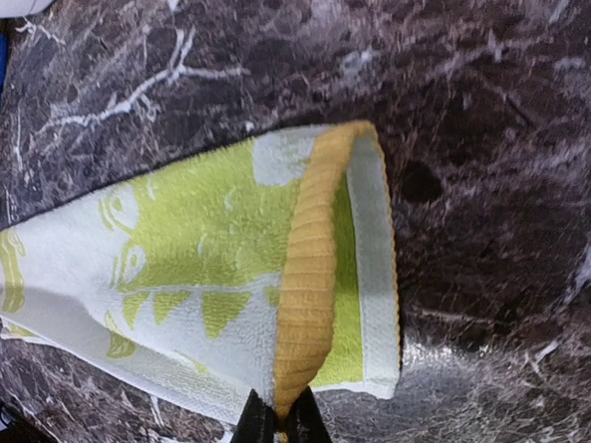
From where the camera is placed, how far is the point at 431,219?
0.12 meters

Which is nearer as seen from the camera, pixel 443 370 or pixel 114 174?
pixel 443 370

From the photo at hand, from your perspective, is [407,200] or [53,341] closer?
[407,200]

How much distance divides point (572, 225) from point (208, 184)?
0.16 meters

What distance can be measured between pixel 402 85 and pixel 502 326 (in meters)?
0.10

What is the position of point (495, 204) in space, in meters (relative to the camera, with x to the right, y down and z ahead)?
(0.075, -0.007, 0.113)

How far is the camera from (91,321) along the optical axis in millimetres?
217

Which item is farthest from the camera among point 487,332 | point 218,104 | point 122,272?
point 122,272

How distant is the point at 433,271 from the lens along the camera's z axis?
0.12 m

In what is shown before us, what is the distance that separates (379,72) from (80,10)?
0.820 ft

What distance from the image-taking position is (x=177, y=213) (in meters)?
0.17

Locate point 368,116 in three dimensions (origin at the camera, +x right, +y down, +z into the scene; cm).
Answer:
(2.9, -4.1, 12.9)

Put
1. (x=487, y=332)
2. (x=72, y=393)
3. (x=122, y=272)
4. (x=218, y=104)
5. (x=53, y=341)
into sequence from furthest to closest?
(x=72, y=393) > (x=53, y=341) > (x=122, y=272) > (x=218, y=104) > (x=487, y=332)

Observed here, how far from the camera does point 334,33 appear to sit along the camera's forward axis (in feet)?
0.43

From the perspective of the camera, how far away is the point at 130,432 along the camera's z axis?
8.91 inches

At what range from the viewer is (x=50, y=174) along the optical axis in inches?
9.11

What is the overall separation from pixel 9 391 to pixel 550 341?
2.355 feet

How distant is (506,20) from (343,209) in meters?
0.10

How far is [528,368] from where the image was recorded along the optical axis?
0.361ft

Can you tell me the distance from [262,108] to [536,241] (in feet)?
0.42

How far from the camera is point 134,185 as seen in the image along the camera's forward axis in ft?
0.59

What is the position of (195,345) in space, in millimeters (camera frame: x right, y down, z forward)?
(-52, 66, 167)
